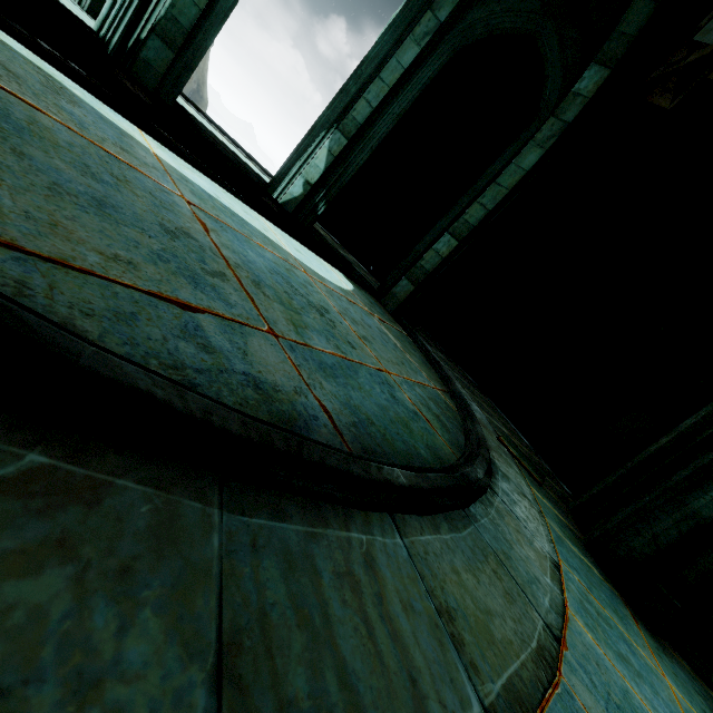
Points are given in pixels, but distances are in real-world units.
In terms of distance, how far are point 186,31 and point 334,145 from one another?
3006 mm

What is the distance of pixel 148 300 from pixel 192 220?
143 centimetres

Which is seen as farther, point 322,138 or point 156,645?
point 322,138

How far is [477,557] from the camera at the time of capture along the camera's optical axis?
171 centimetres

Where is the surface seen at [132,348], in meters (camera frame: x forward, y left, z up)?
(1.16, 0.73, 0.03)

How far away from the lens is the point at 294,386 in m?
1.80

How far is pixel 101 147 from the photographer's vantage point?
2.34m

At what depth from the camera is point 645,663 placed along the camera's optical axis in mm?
2377

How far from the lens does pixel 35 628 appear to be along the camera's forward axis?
502 millimetres

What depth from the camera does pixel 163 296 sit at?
1527mm

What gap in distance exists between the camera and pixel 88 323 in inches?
43.3

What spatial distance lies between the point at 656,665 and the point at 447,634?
2646mm

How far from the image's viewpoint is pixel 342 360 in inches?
107

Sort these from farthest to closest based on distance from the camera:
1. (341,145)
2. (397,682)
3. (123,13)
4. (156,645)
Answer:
(341,145), (123,13), (397,682), (156,645)

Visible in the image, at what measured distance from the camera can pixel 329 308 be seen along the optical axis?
3.72 m

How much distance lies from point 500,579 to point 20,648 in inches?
71.5

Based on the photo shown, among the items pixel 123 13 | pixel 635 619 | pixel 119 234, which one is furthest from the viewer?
pixel 123 13

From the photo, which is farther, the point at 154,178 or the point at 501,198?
the point at 501,198

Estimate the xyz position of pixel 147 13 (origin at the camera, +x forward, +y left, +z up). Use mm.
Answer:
(5660, 3316, 5439)

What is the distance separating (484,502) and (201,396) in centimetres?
207

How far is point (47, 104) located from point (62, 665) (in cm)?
303

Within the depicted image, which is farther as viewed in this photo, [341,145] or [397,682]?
[341,145]

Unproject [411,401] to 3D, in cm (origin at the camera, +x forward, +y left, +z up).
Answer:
(331, -51, -42)
